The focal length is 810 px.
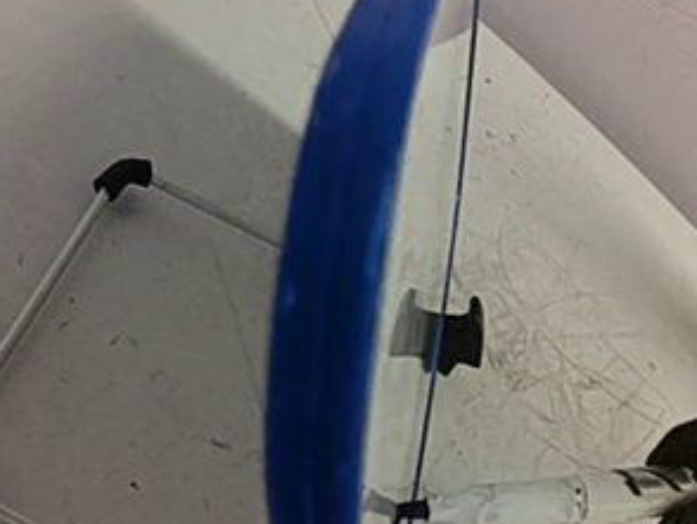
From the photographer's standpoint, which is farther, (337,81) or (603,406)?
(603,406)

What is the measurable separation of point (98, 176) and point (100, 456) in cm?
12.2

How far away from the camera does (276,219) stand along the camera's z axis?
35.3cm

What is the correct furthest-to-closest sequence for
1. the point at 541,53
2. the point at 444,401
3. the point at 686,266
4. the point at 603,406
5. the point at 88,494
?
the point at 541,53, the point at 686,266, the point at 603,406, the point at 444,401, the point at 88,494

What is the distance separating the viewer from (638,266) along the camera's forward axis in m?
0.521

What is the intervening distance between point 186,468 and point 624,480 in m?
0.157

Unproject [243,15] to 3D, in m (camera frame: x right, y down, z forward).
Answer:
(-0.061, -0.143, 0.451)

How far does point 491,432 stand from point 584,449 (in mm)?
60

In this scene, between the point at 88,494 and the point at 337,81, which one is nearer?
the point at 337,81

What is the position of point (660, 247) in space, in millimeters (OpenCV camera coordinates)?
(226, -10, 557)

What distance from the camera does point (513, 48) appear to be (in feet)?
2.249

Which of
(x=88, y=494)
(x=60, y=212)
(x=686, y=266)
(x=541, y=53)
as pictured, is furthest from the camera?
(x=541, y=53)

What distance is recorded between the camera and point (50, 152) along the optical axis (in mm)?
307

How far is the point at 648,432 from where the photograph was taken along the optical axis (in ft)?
1.335

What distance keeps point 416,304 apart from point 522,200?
5.99 inches

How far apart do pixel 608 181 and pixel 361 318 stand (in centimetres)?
57.2

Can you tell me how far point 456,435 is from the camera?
331mm

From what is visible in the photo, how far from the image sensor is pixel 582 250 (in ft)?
1.613

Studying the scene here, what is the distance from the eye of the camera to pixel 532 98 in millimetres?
601

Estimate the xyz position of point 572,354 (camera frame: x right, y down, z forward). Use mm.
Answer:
(118, 49, 412)

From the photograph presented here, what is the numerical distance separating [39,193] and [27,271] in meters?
0.039

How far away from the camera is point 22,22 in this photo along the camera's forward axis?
34.7 cm

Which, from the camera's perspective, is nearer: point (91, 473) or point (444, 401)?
point (91, 473)
